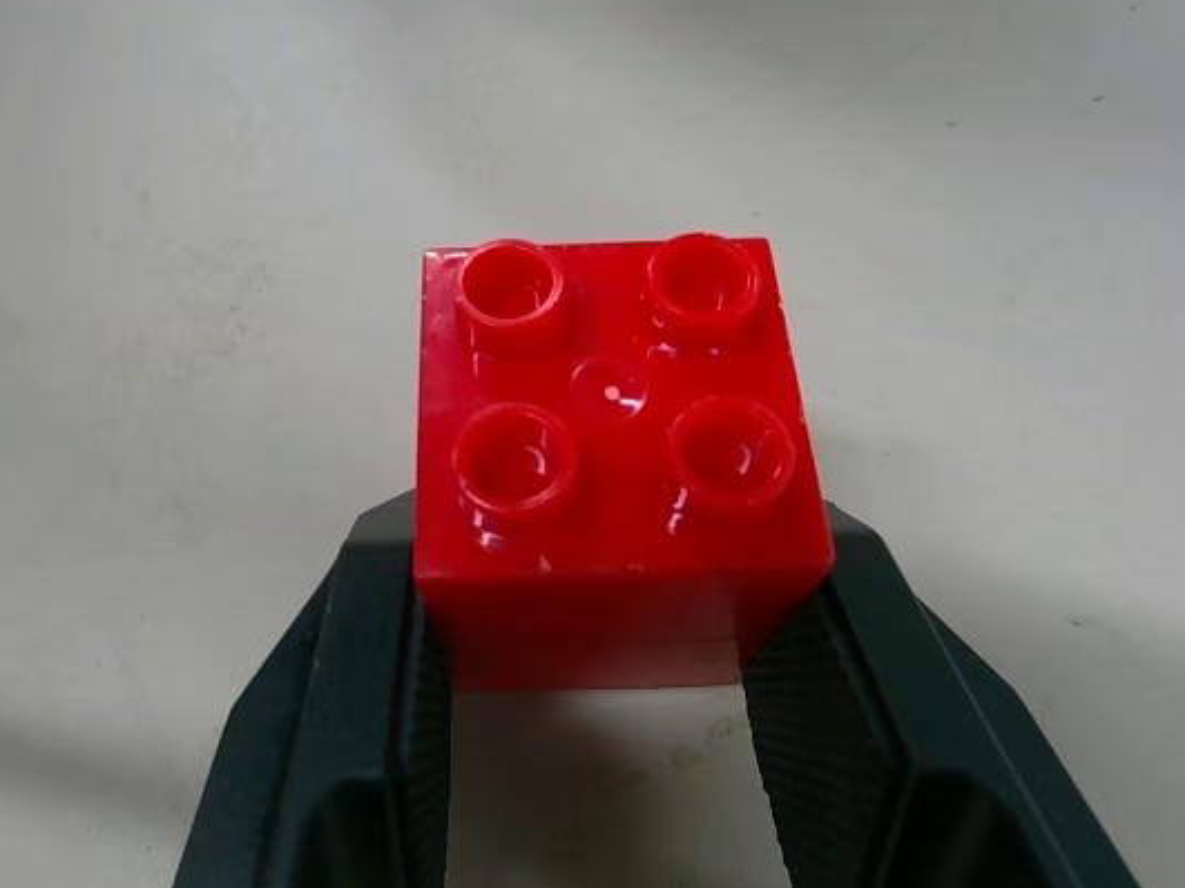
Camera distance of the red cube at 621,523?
I'd estimate 67 millimetres.
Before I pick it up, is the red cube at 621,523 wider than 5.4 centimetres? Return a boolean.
False
